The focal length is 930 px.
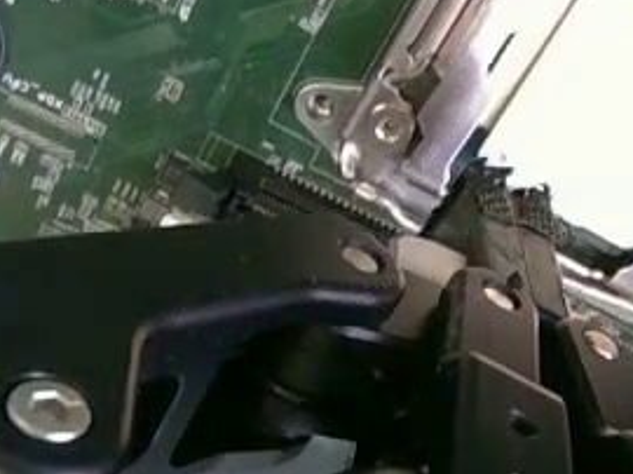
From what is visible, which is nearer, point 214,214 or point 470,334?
point 470,334

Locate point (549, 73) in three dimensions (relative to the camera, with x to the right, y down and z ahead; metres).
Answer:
(0.041, -0.028, 0.160)

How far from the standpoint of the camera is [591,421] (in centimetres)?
10.3

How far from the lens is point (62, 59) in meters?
0.178

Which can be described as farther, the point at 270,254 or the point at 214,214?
the point at 214,214

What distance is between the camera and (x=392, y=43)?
16.5 centimetres

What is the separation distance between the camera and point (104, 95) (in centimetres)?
18.1

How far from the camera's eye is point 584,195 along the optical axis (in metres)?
0.171

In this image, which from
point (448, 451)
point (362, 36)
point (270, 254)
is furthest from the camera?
point (362, 36)

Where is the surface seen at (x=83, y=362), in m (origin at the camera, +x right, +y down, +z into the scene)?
(-0.019, 0.010, 0.078)

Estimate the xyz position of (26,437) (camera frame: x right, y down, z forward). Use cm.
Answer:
(-2.1, 1.5, 6.9)

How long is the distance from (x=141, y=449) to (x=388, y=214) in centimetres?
10.1

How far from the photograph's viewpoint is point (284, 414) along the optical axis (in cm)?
10.7

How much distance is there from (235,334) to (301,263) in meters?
0.013

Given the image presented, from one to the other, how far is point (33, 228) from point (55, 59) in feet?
0.122

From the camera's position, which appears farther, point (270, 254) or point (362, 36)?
point (362, 36)

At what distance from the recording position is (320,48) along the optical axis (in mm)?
171

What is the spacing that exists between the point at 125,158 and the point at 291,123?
0.034 metres

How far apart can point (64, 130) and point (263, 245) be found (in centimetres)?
9.3

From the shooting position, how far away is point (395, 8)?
0.166m

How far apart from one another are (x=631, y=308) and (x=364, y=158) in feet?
0.209

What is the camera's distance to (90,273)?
8.9cm

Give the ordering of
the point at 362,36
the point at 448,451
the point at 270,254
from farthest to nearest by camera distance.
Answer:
the point at 362,36 > the point at 270,254 > the point at 448,451
